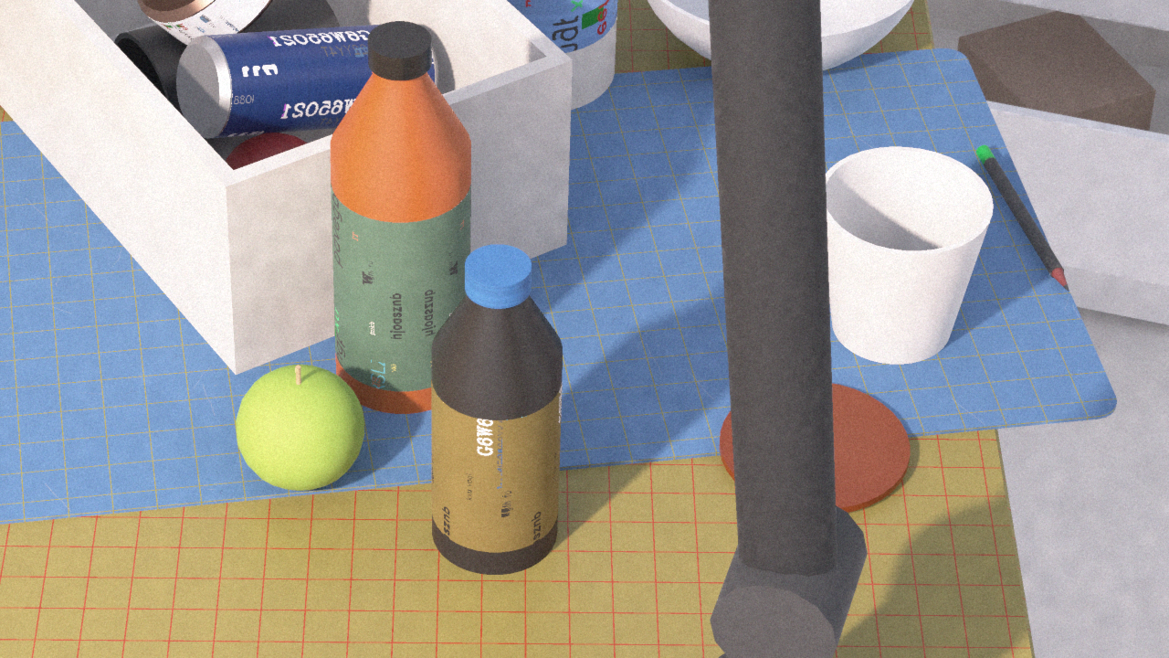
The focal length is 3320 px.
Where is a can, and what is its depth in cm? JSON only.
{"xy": [274, 79], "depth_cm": 171.0}
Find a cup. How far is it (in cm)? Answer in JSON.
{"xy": [901, 215], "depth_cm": 171.8}
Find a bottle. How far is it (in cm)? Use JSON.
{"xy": [397, 223], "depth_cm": 158.0}
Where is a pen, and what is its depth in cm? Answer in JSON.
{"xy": [1022, 215], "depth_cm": 178.3}
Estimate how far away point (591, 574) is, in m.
1.579
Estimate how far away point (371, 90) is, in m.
1.563
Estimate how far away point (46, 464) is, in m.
1.623
